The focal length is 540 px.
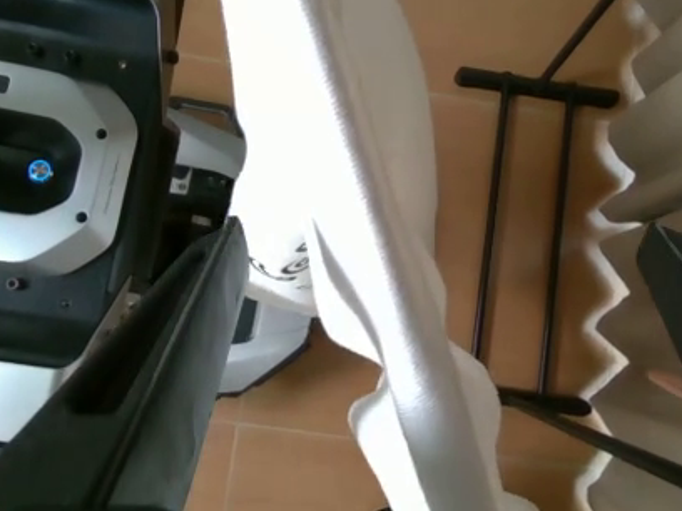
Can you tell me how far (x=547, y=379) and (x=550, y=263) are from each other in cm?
26.9

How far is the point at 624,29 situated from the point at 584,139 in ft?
0.986

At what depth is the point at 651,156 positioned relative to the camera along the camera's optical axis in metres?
1.075

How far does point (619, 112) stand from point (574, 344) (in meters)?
0.568

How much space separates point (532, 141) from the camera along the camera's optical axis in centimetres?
123.9

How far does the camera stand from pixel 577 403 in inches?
45.89

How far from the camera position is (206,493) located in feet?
3.987

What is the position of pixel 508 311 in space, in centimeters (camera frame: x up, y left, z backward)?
(-12.8, -38.8, -120.6)

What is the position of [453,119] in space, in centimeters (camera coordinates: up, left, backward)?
(32.1, -26.7, -125.1)

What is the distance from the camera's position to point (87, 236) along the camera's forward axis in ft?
1.297

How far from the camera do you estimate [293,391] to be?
1226 millimetres

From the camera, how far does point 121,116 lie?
405 mm

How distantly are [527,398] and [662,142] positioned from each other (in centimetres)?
61.3

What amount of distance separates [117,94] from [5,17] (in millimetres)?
85

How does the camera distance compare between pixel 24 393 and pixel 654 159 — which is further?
pixel 654 159

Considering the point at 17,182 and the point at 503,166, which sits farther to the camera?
the point at 503,166

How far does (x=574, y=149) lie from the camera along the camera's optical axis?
1233 mm

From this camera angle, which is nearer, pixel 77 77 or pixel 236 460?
pixel 77 77

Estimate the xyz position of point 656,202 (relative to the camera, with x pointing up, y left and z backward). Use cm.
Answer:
(10.7, -62.9, -101.0)

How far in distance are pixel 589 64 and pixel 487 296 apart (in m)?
0.617

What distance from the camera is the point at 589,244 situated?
47.67 inches
